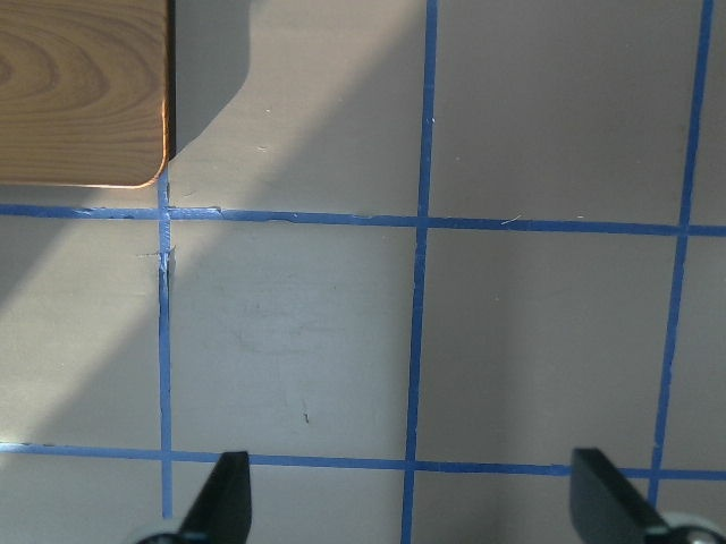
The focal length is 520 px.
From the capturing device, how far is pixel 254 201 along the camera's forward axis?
0.486m

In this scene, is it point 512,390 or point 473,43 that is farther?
point 512,390

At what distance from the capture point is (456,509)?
52.0cm

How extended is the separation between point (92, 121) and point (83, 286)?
0.502 feet

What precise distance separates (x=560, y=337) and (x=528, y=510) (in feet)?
0.583

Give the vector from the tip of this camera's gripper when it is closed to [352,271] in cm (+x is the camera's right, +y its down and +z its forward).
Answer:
(-2.7, -5.8, 33.2)

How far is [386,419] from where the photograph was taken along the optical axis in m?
0.510

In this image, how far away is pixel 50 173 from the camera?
479 mm

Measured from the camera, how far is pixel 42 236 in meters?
0.492

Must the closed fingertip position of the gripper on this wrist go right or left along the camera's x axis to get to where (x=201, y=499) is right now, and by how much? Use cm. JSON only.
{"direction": "left", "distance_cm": 5.0}

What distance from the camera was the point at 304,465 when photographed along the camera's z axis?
1.695 ft

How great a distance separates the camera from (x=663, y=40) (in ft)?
1.520

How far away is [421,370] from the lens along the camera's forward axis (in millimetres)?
503

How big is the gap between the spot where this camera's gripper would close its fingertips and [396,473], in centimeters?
38.3

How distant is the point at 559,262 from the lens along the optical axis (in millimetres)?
489

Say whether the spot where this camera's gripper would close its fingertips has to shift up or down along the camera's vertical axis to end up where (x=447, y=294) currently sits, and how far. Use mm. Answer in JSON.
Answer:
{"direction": "up", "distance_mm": 37}

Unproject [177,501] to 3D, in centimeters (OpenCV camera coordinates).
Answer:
(-19.0, 23.1, 52.3)

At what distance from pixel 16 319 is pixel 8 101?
7.99 inches

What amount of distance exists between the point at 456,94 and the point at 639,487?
1.376 feet

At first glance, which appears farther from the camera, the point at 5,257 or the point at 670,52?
the point at 5,257

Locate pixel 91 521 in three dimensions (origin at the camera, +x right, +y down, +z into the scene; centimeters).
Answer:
(-28.0, 25.4, 52.8)

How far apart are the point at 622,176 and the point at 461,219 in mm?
151

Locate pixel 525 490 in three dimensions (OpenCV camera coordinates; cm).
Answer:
(15.5, 21.6, 51.6)

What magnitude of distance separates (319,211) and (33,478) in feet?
1.293

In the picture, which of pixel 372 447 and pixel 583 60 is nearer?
pixel 583 60
